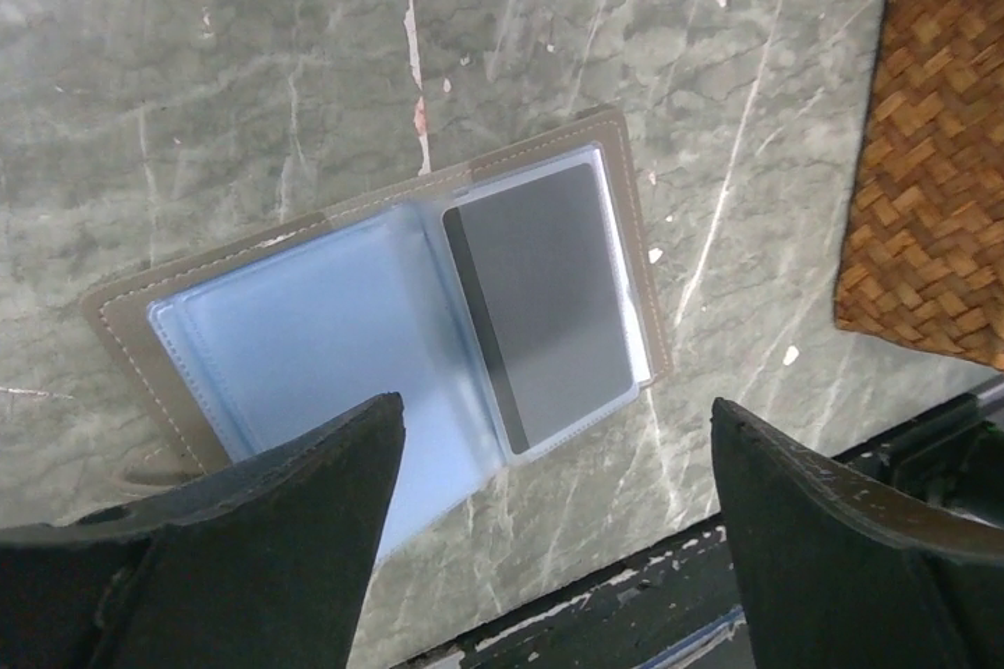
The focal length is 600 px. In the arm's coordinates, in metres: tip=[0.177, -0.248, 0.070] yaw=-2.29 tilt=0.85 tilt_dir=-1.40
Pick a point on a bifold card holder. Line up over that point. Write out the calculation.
Bifold card holder: at (456, 293)
Going straight down, the gripper lands at: (472, 361)
Gap right in the picture ≈ -0.004 m
Gap up in the picture ≈ 0.022 m
Picture right, in the arm's axes = (cos(yaw), sin(yaw)) = (cos(-2.29), sin(-2.29)) = (-0.659, -0.752)
Picture up, in the arm's axes = (-sin(yaw), cos(yaw)) = (0.752, -0.659)
Move = gap right × picture right + gap up × picture up = -0.004 × (-0.659, -0.752) + 0.022 × (0.752, -0.659) = (0.019, -0.011) m
Goal = tip + move = (0.177, -0.248) + (0.019, -0.011) = (0.196, -0.259) m
Distance to move = √(0.019² + (-0.011)²) = 0.022 m
Lined up to begin with (within 0.02 m)? 0.022 ≥ 0.02, so no
